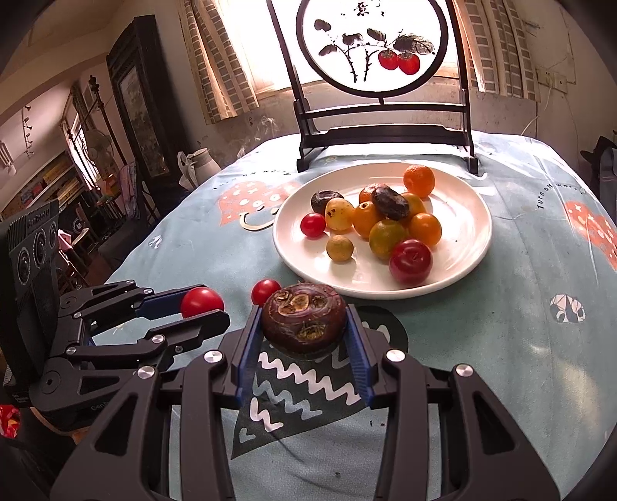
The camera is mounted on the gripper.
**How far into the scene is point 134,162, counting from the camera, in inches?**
56 inches

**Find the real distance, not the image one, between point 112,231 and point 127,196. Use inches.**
56 inches

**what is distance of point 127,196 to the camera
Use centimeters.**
151 centimeters

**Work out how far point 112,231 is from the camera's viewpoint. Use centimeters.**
237 centimeters

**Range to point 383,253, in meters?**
0.21 meters

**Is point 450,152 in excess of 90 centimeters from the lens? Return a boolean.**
false

